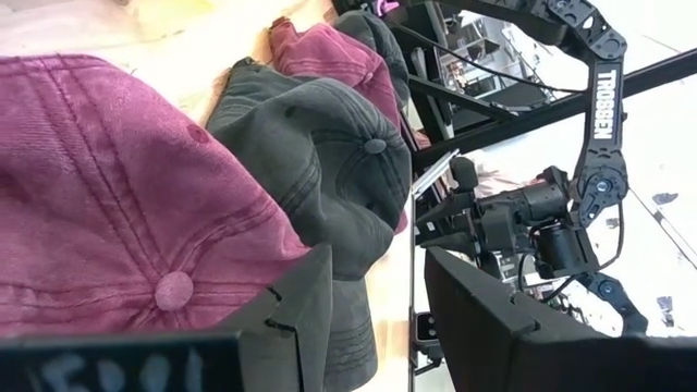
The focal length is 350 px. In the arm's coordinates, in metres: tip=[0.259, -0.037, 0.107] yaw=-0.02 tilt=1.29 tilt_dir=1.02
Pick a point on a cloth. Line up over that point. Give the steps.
Cloth: pixel (313, 141)
Going straight down, the gripper lands at: (185, 307)
Gap right in the image ≈ 0.038 m
Gap up in the image ≈ 0.115 m
Image right, in the arm's axes = (cos(yaw), sin(yaw)) = (cos(-0.02), sin(-0.02)) = (1.000, -0.020)
Image up, in the arm's axes = (-sin(yaw), cos(yaw)) = (0.020, 1.000)
Move = gap right * image right + gap up * image up = 0.038 * (1.000, -0.020) + 0.115 * (0.020, 1.000) = (0.040, 0.114) m
Goal = tip + move = (0.259, -0.037) + (0.040, 0.114) = (0.299, 0.077) m
Distance to move = sqrt(0.040^2 + 0.114^2) = 0.121 m
Lined up to begin with (within 0.02 m)? 0.121 >= 0.02, so no
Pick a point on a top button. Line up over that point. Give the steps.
Top button: pixel (175, 284)
Going straight down, the gripper lands at: (185, 307)
Gap right in the image ≈ -0.010 m
Gap up in the image ≈ 0.005 m
Image right, in the arm's axes = (cos(yaw), sin(yaw)) = (cos(-0.02), sin(-0.02)) = (1.000, -0.020)
Image up, in the arm's axes = (-sin(yaw), cos(yaw)) = (0.020, 1.000)
Move = gap right * image right + gap up * image up = -0.010 * (1.000, -0.020) + 0.005 * (0.020, 1.000) = (-0.010, 0.005) m
Goal = tip + move = (0.259, -0.037) + (-0.010, 0.005) = (0.249, -0.032) m
Distance to move = sqrt((-0.010)^2 + 0.005^2) = 0.011 m
Lined up to begin with (within 0.02 m)? 0.011 < 0.02, so yes
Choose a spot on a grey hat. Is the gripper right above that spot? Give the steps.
Grey hat: pixel (356, 23)
Going straight down, the gripper lands at: (185, 307)
Gap right in the image ≈ 0.110 m
Gap up in the image ≈ 0.389 m
Image right, in the arm's axes = (cos(yaw), sin(yaw)) = (cos(-0.02), sin(-0.02)) = (1.000, -0.020)
Image up, in the arm's axes = (-sin(yaw), cos(yaw)) = (0.020, 1.000)
Move = gap right * image right + gap up * image up = 0.110 * (1.000, -0.020) + 0.389 * (0.020, 1.000) = (0.118, 0.387) m
Goal = tip + move = (0.259, -0.037) + (0.118, 0.387) = (0.377, 0.350) m
Distance to move = sqrt(0.118^2 + 0.387^2) = 0.405 m
Lined up (within 0.02 m)? 0.405 >= 0.02, so no
